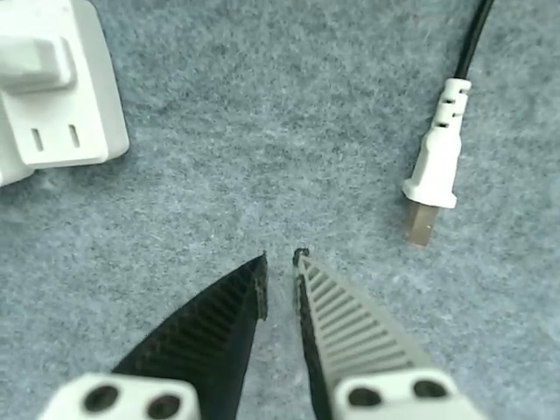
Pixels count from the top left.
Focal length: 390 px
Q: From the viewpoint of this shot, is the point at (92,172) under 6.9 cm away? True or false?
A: false
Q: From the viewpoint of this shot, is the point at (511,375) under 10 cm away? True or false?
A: false
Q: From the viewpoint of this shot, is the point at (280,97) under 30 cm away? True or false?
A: true
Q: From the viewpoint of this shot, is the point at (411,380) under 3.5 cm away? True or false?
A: false
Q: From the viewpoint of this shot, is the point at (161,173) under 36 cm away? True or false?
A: true
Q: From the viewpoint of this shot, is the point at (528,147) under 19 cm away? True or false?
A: true
